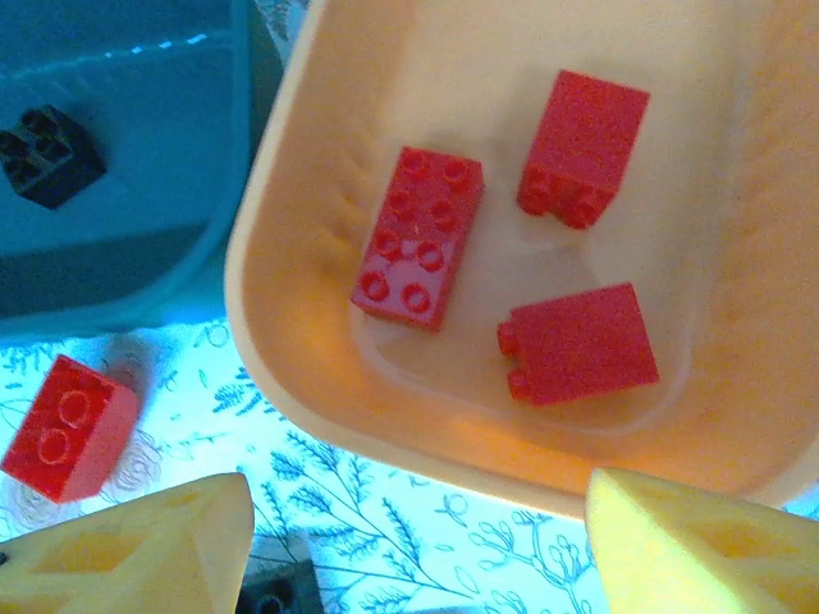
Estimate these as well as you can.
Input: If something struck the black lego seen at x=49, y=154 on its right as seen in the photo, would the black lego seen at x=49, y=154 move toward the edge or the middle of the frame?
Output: the edge
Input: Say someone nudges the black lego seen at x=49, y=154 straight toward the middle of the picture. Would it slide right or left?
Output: right
